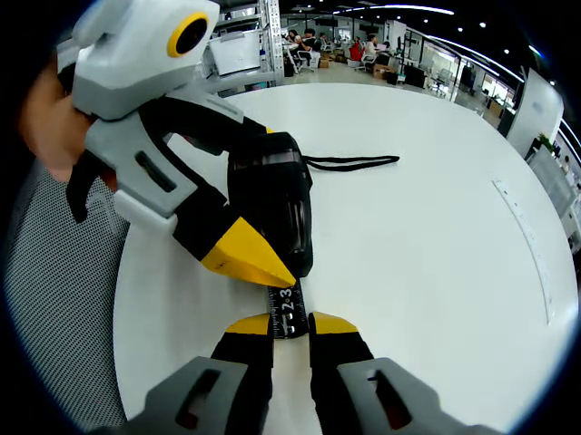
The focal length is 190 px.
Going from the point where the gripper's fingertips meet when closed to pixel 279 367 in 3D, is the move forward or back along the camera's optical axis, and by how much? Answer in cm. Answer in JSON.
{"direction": "back", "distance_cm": 2.2}

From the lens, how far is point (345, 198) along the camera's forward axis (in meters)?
0.18

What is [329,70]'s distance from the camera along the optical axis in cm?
315.2

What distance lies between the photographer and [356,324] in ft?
0.39

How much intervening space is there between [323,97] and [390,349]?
1.451ft

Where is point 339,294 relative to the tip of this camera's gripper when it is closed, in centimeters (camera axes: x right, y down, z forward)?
(3.0, -1.0, 0.6)

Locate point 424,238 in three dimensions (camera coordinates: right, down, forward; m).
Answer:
(0.123, 0.014, 0.151)

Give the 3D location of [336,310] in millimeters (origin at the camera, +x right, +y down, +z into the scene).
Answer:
(31, 62, 125)

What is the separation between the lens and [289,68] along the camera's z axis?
2.72m

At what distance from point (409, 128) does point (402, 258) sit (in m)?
0.27

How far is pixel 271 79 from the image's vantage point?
724mm

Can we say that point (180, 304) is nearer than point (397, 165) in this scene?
Yes

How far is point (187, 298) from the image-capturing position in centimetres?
13.3

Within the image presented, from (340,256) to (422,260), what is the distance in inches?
3.01

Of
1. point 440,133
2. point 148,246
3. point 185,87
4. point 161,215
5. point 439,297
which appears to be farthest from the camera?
point 440,133

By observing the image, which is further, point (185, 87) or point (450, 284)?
point (450, 284)

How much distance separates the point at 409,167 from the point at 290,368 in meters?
0.25

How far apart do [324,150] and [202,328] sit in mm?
231

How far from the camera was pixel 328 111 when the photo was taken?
30.0 centimetres

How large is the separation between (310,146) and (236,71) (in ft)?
3.37

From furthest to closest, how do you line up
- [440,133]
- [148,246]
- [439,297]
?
[440,133] → [148,246] → [439,297]

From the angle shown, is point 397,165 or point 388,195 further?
point 397,165

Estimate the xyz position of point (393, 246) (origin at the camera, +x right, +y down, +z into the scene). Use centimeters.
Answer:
(8.7, 1.9, 15.0)

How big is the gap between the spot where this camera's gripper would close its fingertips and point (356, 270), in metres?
0.05

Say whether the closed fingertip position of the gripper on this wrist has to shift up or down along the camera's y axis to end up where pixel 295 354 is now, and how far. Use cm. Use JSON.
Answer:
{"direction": "down", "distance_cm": 2.7}

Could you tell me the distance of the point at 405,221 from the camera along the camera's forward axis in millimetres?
162

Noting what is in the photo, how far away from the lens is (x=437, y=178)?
19.6 cm
